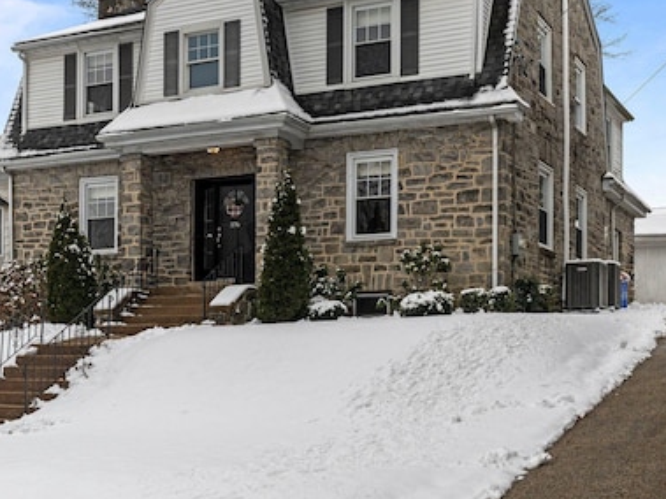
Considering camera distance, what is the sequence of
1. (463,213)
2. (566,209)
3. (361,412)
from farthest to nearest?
(566,209)
(463,213)
(361,412)

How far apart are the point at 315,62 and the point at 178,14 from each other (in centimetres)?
267

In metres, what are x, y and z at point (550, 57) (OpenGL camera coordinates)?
(4.15, 3.68, -20.08)

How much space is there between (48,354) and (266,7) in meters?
7.34

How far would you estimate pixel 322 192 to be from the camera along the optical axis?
58.5 feet

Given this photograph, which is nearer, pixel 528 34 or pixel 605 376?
pixel 605 376

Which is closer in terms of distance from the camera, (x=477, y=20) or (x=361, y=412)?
(x=361, y=412)

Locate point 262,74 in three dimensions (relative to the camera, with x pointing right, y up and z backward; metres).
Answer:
(-1.22, 3.02, -17.77)

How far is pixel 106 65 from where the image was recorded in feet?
67.1

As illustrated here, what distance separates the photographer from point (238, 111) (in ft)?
56.7

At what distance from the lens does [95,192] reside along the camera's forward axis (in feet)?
64.9

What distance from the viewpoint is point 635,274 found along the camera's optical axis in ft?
90.8

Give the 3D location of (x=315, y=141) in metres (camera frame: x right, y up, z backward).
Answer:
(-0.31, 1.88, -17.95)

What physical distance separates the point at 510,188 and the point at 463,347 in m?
4.64

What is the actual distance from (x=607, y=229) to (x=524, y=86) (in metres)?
6.75

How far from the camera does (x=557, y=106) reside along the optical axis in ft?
66.7

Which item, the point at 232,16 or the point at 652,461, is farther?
the point at 232,16

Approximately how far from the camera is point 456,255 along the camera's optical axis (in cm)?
1680

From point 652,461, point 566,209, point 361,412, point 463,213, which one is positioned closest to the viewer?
point 652,461

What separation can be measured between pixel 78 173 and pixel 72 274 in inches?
147

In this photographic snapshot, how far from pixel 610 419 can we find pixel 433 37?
882 centimetres

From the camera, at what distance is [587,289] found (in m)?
19.1

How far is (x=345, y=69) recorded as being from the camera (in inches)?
712
